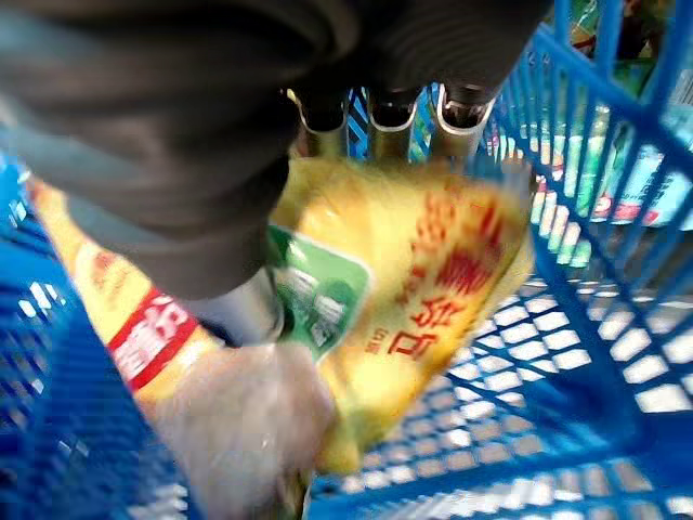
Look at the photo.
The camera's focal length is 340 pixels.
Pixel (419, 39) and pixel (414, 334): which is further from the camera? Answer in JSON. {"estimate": "pixel (414, 334)"}
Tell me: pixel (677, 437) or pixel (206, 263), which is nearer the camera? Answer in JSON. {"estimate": "pixel (206, 263)"}
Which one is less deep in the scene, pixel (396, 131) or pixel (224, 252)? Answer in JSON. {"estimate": "pixel (224, 252)"}
